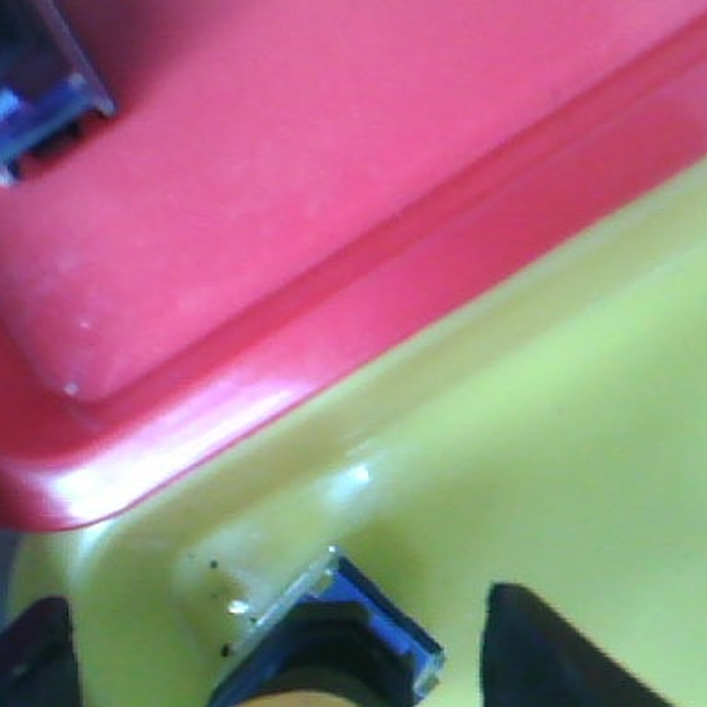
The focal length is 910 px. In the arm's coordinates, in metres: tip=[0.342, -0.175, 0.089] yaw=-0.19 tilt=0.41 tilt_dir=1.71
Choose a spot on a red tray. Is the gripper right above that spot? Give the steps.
Red tray: at (326, 165)
Going straight down, the gripper lands at: (330, 601)
Error right in the picture ≈ 0.000 m
Error up in the picture ≈ 0.086 m
Picture right, in the arm's axes = (cos(yaw), sin(yaw)) = (cos(-0.19), sin(-0.19)) = (0.982, -0.189)
Picture up, in the arm's axes = (-sin(yaw), cos(yaw)) = (0.189, 0.982)
Move = error right * picture right + error up * picture up = 0.000 * (0.982, -0.189) + 0.086 * (0.189, 0.982) = (0.016, 0.084) m
Target = tip + move = (0.342, -0.175) + (0.016, 0.084) = (0.358, -0.091) m
Distance to move = sqrt(0.016^2 + 0.084^2) = 0.086 m
Lined up (within 0.02 m)? 0.086 >= 0.02, so no
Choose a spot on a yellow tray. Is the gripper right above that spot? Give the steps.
Yellow tray: at (632, 435)
Going straight down, the gripper lands at: (330, 601)
Error right in the picture ≈ 0.059 m
Error up in the picture ≈ 0.029 m
Picture right, in the arm's axes = (cos(yaw), sin(yaw)) = (cos(-0.19), sin(-0.19)) = (0.982, -0.189)
Picture up, in the arm's axes = (-sin(yaw), cos(yaw)) = (0.189, 0.982)
Move = error right * picture right + error up * picture up = 0.059 * (0.982, -0.189) + 0.029 * (0.189, 0.982) = (0.063, 0.017) m
Target = tip + move = (0.342, -0.175) + (0.063, 0.017) = (0.405, -0.158) m
Distance to move = sqrt(0.063^2 + 0.017^2) = 0.065 m
Lined up (within 0.02 m)? 0.065 >= 0.02, so no
